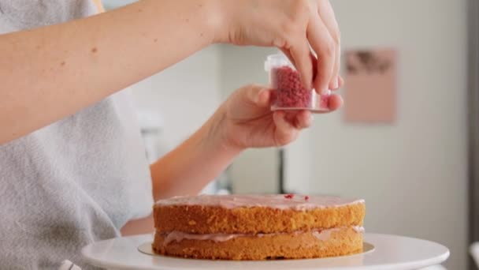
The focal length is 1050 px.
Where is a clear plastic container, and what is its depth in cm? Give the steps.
Position in the image: (291, 88)
Edges: (265, 61), (319, 112)
Size in pixels = sqrt((319 - 265)**2 + (112 - 61)**2) = 74 px
True size ~ 7.2 cm
Distance from the camera = focal length * true size / size in pixels = 1050 * 7.2 / 74 = 102.2 cm
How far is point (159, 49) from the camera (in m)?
0.784
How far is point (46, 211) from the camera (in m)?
0.891
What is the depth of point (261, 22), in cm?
81.9
